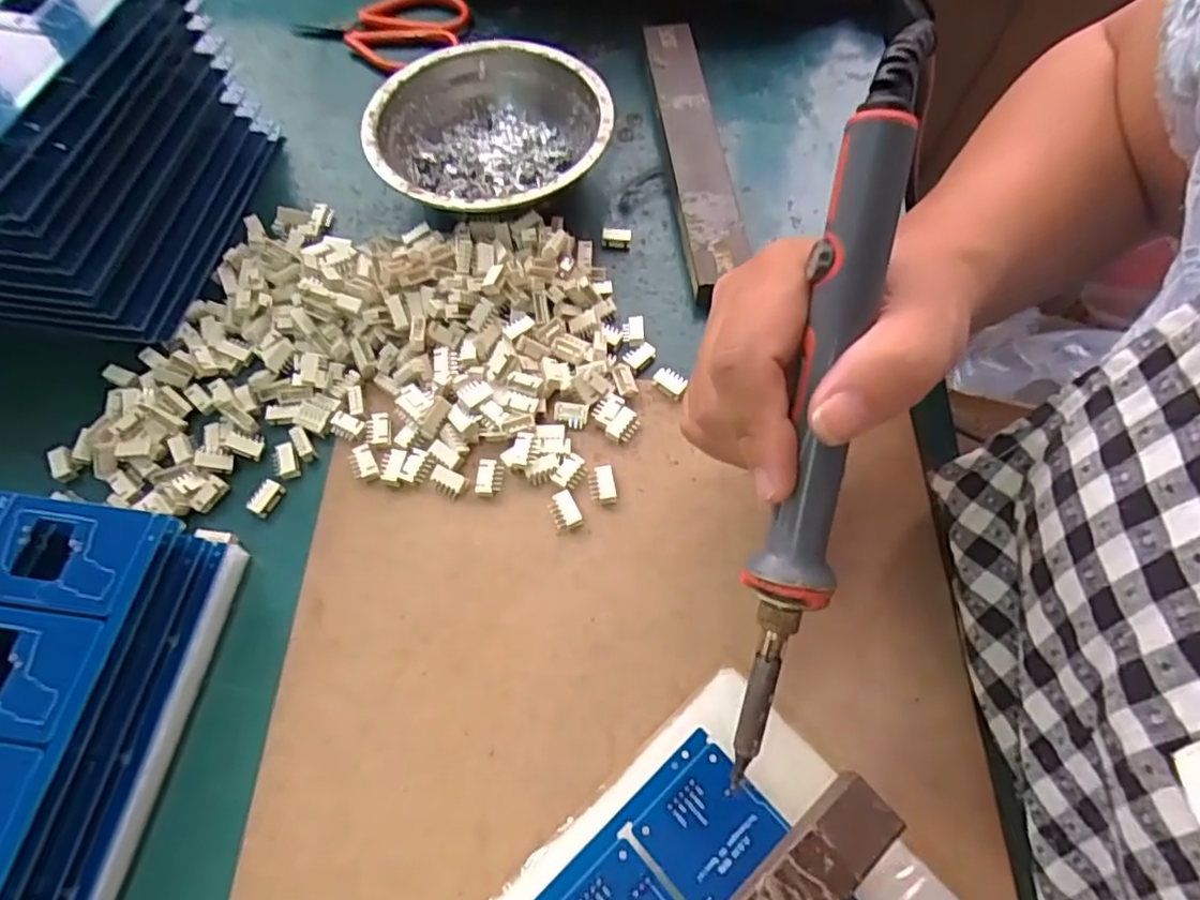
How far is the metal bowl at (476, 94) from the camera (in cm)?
36.5
